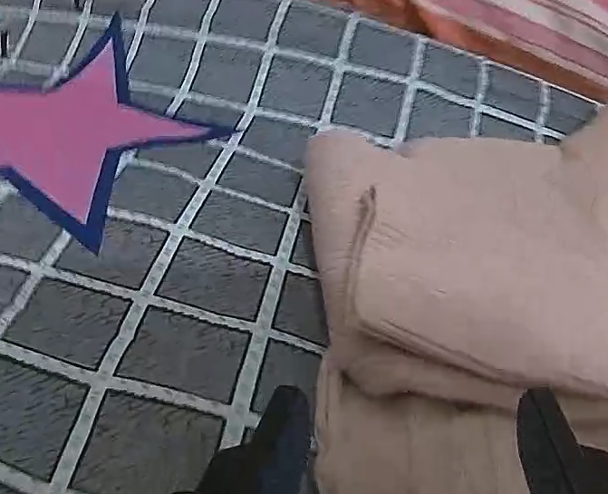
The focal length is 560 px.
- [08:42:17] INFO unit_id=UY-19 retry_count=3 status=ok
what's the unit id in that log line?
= it's UY-19
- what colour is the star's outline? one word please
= blue
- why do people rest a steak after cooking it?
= resting it helps the meat hold on to its juices when you cut it.
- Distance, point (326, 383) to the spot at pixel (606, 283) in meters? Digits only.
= 0.11
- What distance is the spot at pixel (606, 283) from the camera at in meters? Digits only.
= 0.19
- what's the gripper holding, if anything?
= nothing between its fingers
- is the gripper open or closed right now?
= the gripper is open.
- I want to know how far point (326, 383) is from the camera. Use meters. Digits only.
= 0.17
